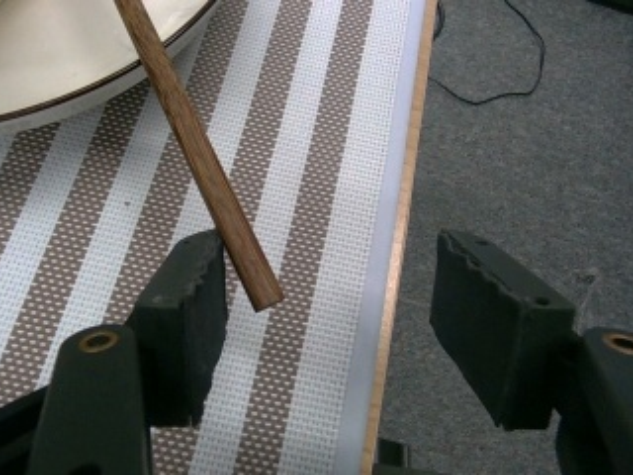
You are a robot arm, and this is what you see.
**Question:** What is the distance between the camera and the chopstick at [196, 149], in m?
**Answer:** 0.089 m

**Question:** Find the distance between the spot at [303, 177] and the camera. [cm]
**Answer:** 14.0 cm

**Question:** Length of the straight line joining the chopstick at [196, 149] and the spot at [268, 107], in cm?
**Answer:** 6.2 cm

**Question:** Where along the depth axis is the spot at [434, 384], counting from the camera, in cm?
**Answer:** 77.5 cm

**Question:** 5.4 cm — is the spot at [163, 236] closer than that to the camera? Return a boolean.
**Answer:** false

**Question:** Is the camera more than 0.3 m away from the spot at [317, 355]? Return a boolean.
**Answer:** false

